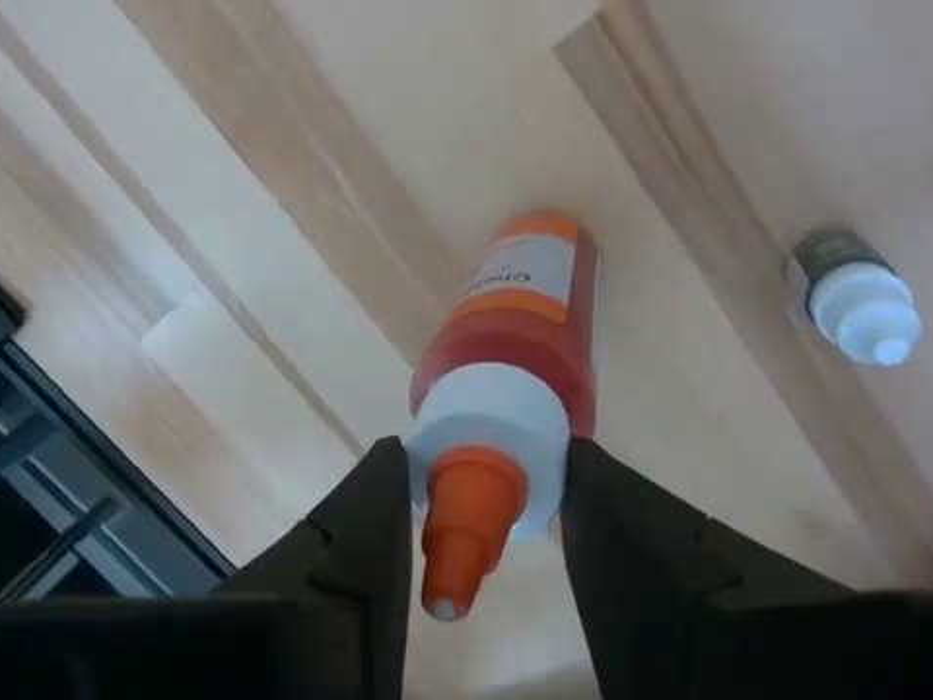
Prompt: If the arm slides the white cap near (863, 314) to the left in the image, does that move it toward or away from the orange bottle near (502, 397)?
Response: Toward

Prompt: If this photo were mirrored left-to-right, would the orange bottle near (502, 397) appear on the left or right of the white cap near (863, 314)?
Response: Right

